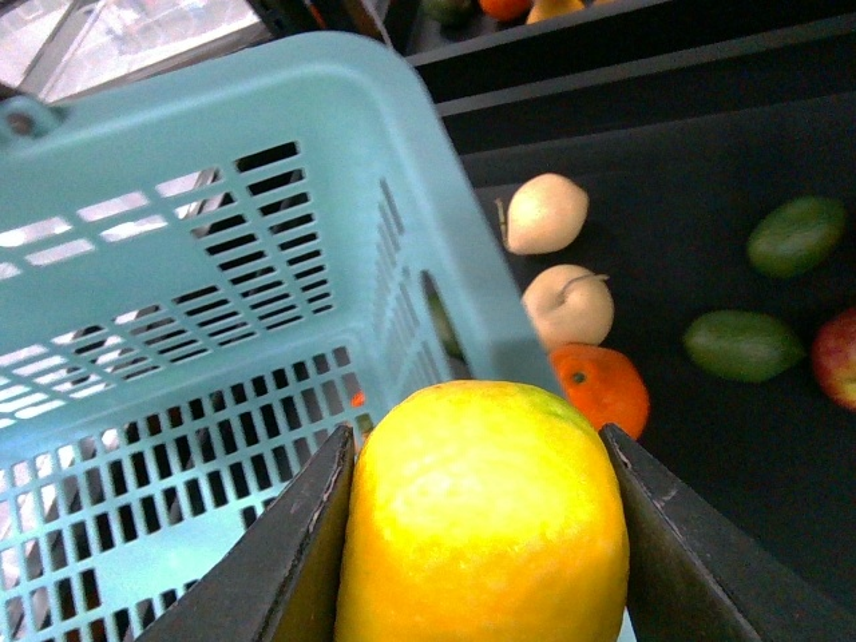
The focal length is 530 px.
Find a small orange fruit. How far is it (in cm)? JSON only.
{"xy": [599, 388], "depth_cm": 40.5}
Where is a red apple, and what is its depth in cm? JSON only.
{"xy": [836, 355], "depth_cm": 37.1}
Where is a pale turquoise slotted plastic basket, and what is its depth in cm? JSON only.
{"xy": [201, 268], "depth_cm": 24.9}
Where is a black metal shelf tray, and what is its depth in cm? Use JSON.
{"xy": [749, 161], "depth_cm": 53.0}
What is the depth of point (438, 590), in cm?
7.1
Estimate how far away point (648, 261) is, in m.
0.527
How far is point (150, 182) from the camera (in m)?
0.194
